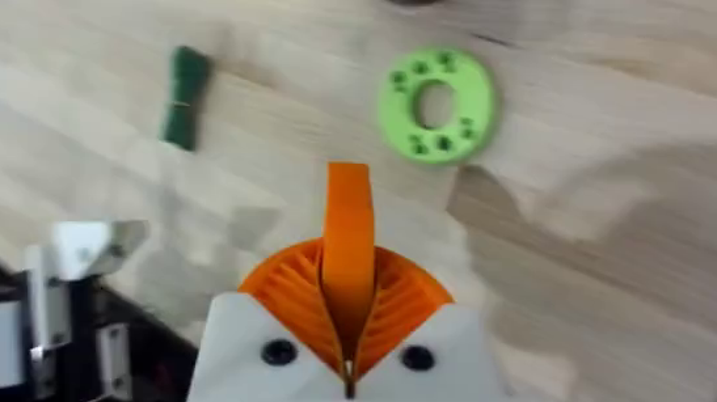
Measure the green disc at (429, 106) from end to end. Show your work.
Actual size ≈ 8.8 cm
Edges: (379, 106), (496, 106)
Size in the image = 496 − 379 = 117 px
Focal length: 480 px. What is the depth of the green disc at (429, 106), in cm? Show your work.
Distance from the camera = focal length × actual size / size in the image = 480 × 8.8 / 117 = 36.1 cm
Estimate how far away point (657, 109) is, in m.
0.315
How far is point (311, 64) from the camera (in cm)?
42.5
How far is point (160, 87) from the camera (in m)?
0.505
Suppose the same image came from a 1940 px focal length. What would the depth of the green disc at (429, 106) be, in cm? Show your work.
Distance from the camera = focal length × actual size / size in the image = 1940 × 8.8 / 117 = 145.9 cm
